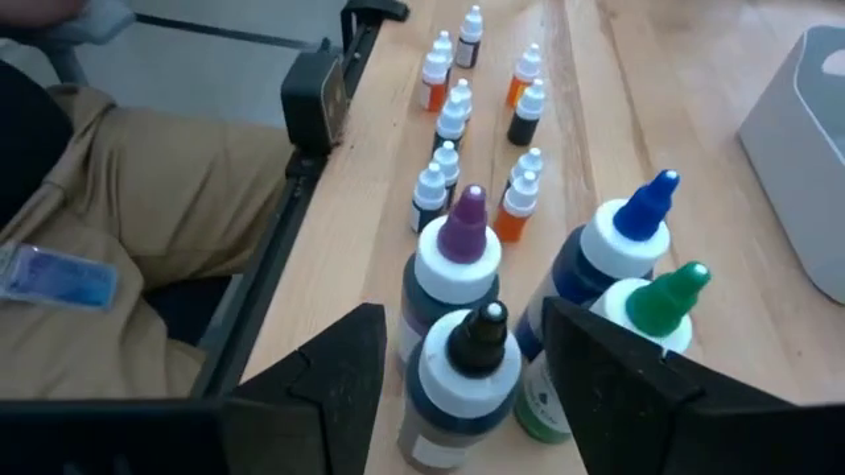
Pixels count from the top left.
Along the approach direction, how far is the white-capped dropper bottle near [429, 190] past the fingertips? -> 134mm
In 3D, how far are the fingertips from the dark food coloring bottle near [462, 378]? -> 16mm
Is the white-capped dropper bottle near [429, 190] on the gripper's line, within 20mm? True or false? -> true
